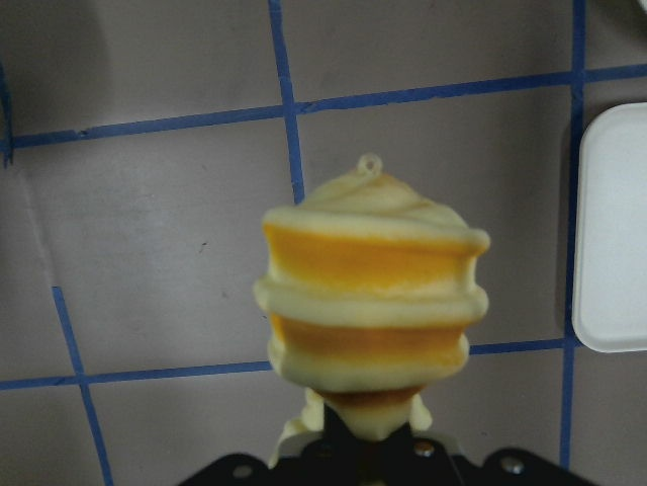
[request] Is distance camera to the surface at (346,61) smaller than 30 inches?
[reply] Yes
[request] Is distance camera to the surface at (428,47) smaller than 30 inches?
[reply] Yes
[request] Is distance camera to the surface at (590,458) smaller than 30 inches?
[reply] Yes
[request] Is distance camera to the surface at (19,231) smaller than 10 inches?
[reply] No
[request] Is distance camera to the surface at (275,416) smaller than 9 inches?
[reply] No
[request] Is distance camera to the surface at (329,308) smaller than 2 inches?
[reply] No
